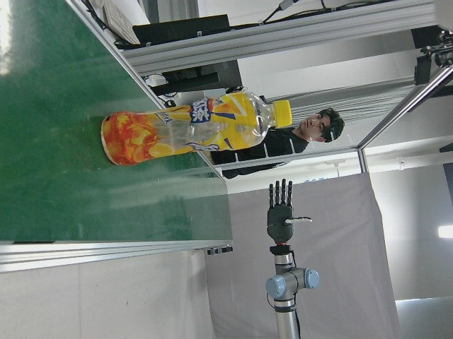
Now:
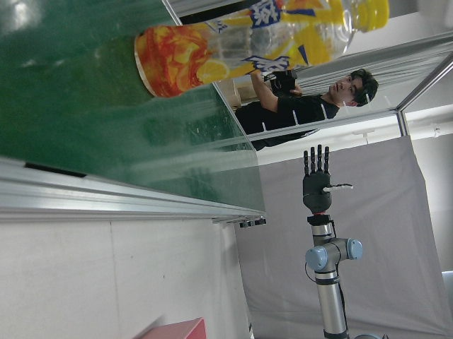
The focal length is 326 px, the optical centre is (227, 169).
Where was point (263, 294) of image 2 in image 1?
[229, 319]
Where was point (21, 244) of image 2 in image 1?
out of view
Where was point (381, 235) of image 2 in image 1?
[340, 264]
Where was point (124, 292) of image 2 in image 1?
[87, 318]
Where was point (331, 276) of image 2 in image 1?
[288, 304]
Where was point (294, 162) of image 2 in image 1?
[263, 192]
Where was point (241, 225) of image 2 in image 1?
[209, 252]
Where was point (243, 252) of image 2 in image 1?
[211, 277]
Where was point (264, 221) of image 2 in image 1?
[231, 249]
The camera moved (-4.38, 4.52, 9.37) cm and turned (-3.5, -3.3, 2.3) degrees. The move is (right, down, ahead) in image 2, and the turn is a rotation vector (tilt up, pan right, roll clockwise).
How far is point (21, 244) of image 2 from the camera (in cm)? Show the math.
Match in image 1: out of view, so can't triangulate
Depth by eye ≈ 38.8 cm
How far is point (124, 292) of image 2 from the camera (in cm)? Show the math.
Match in image 1: (87, 318)
Lens distortion: small
Corrected for the turn = (87, 318) rotated by (3.5, 3.3, -2.3) degrees = (117, 296)
Parallax in x = 117 - 124 = -7 px, too small to triangulate
Depth by eye ≈ 58.9 cm
